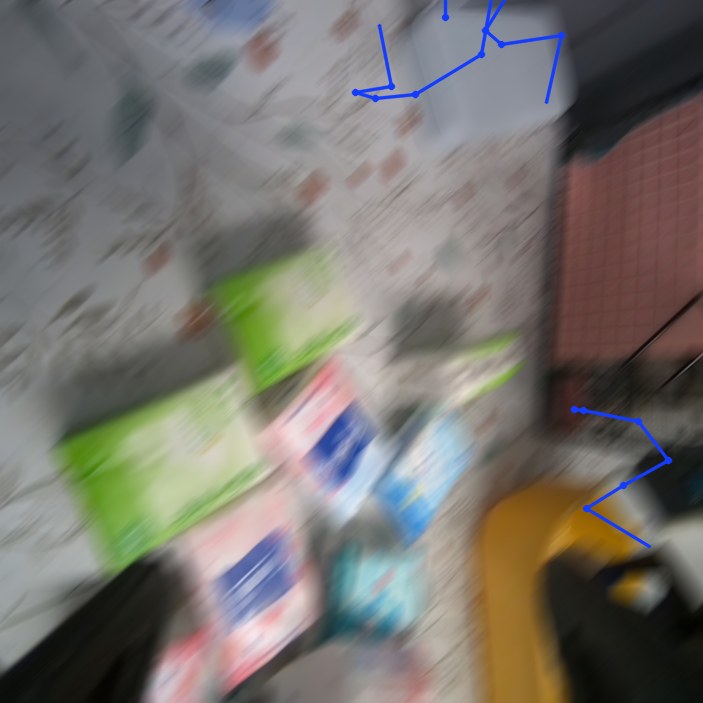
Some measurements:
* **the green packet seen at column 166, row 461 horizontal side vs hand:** Left.
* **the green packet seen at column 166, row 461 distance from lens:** 16.1 cm.
